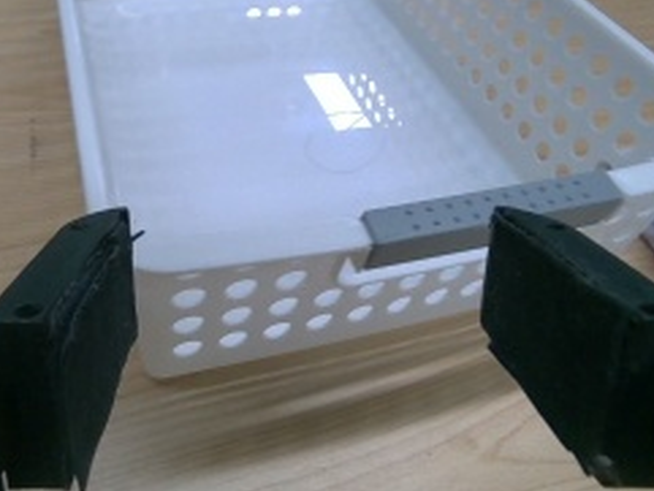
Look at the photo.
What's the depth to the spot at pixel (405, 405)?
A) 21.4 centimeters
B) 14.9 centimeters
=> A
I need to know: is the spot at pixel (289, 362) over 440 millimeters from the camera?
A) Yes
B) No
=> B
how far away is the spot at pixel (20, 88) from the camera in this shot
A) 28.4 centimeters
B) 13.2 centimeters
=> A
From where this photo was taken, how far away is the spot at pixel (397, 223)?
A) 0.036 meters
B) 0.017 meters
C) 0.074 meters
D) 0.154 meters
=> D
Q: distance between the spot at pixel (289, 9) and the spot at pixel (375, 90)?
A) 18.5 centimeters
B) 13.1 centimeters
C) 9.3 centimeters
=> C
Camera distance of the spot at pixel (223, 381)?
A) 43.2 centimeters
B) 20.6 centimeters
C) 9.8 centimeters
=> B
